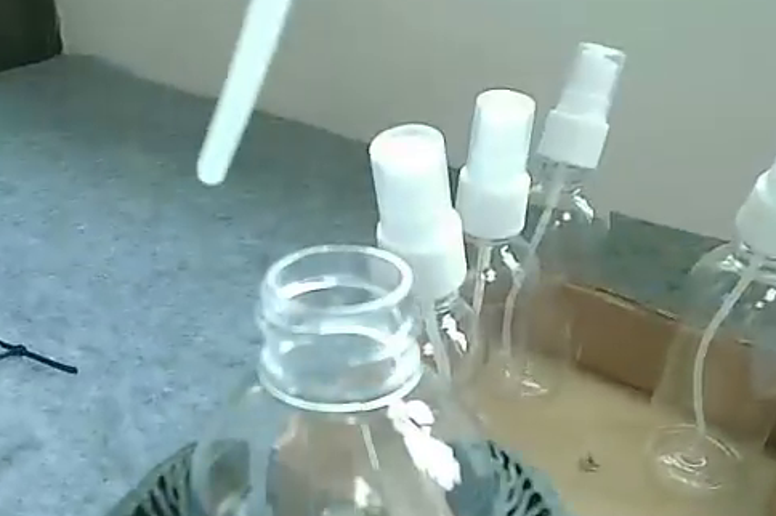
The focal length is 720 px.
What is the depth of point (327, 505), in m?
0.094
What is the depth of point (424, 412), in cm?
9.9
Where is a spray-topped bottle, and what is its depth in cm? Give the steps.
Pixel: (568, 229)
Edges: (560, 274), (591, 44)
Span in the image = sqrt((591 - 560)^2 + (274 - 44)^2) = 232 px
Physical span ≈ 8.4 cm
Depth = focal length * physical span / span in the image = 720 * 8.4 / 232 = 26.1 cm
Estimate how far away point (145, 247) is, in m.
0.416
